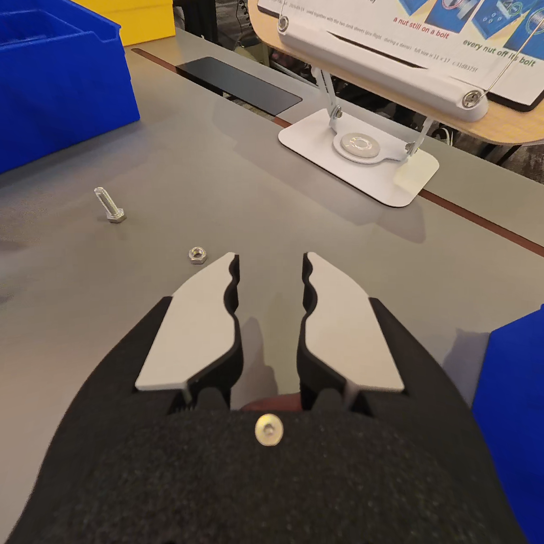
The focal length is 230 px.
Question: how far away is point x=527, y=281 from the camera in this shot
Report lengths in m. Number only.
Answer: 0.260

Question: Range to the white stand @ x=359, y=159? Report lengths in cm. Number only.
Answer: 34.1

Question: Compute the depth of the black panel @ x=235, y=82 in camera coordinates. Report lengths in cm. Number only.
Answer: 45.0

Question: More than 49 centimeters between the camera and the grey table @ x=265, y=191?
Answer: no

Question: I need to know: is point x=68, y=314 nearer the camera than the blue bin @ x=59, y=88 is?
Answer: yes

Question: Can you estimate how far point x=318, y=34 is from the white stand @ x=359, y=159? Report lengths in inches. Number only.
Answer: 6.4

